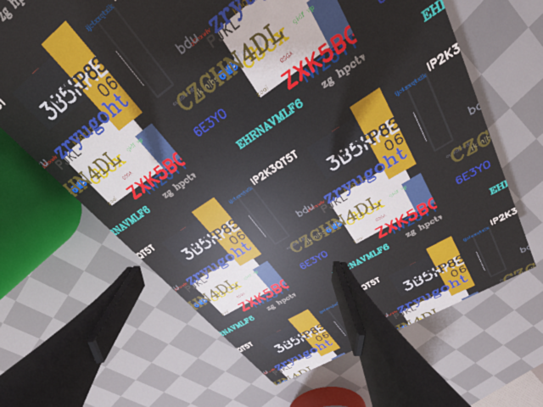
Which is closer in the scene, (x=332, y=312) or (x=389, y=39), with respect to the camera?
(x=389, y=39)

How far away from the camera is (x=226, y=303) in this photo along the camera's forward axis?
16.6 cm

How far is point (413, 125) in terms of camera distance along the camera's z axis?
126mm

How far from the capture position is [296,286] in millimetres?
162

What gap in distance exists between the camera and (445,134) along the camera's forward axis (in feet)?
0.420

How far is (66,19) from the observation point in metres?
0.107

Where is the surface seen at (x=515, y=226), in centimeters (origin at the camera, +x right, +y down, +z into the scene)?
(12.3, 1.2, 14.9)

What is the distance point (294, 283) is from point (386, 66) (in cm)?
11.2

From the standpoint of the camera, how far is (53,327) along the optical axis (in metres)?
0.207

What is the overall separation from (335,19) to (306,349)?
6.90 inches

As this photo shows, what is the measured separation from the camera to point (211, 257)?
0.152 meters

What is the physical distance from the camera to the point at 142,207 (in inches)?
5.49

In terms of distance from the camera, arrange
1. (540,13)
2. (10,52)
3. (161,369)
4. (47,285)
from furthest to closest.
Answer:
(161,369)
(47,285)
(540,13)
(10,52)

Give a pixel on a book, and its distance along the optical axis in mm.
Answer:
[270,155], 130 mm

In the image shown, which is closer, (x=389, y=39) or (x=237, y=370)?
(x=389, y=39)

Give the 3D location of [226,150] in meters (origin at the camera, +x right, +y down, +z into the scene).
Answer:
(-0.020, -0.023, 0.129)

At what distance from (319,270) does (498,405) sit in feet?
7.408

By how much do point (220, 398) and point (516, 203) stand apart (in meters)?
0.258
